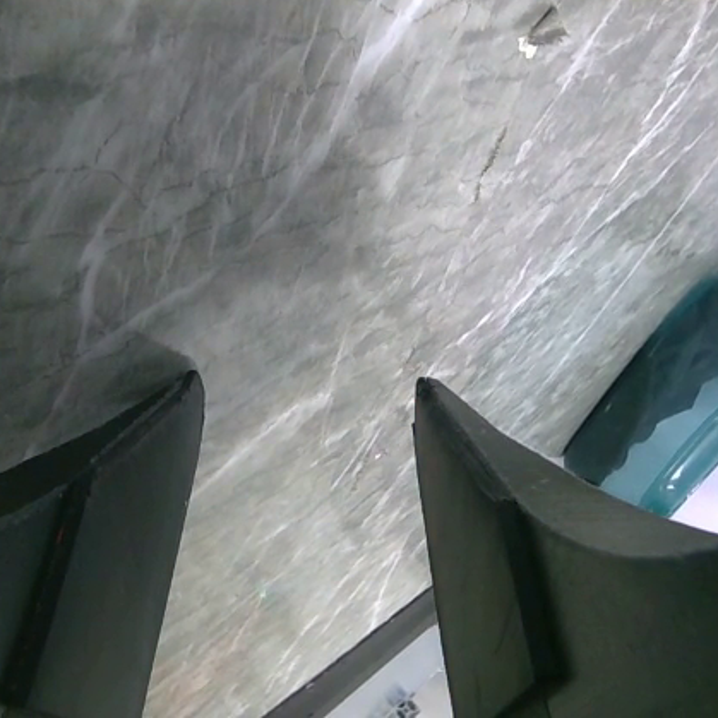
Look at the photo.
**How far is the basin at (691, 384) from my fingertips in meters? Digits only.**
0.406

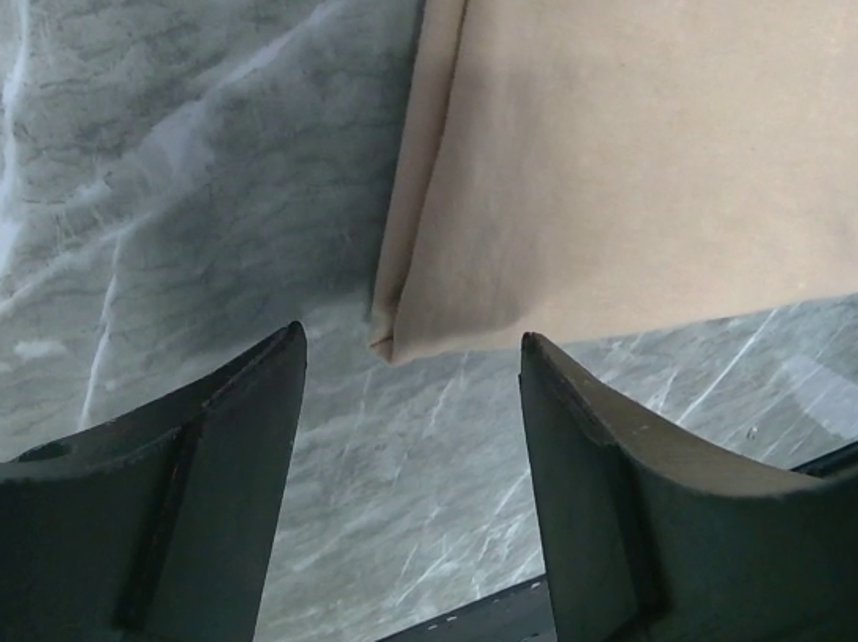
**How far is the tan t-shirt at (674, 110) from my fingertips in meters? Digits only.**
0.093

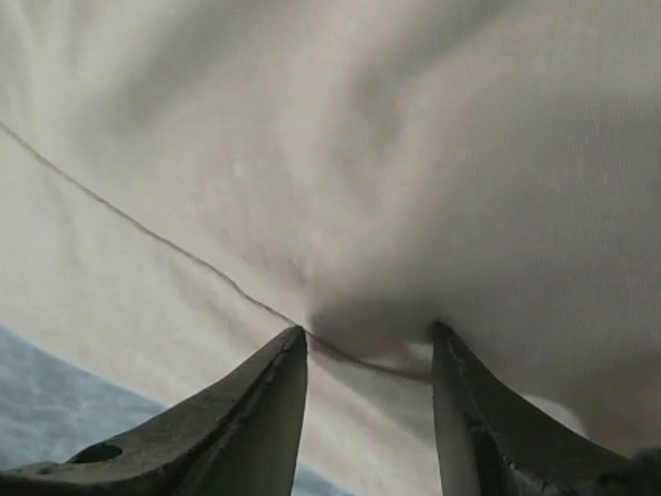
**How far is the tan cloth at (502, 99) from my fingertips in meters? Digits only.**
0.066

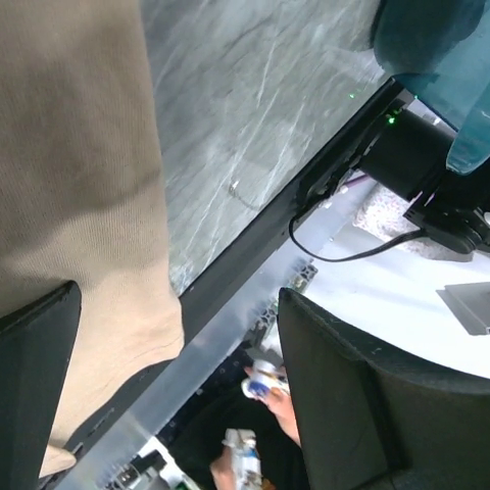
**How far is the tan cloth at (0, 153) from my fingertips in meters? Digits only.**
0.080

